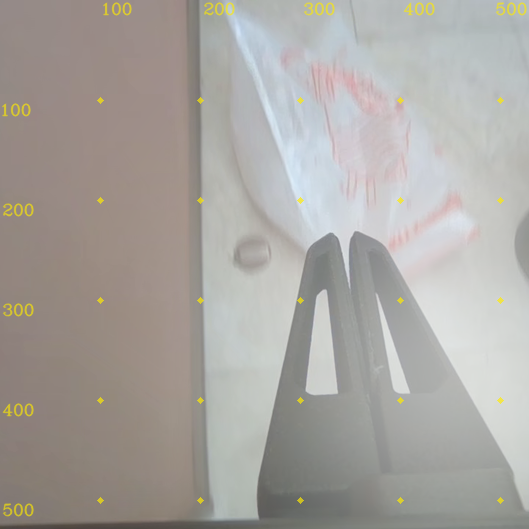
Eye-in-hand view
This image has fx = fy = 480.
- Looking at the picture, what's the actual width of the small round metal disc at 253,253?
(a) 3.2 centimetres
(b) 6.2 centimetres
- b
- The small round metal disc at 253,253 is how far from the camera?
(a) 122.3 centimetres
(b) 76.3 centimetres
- b
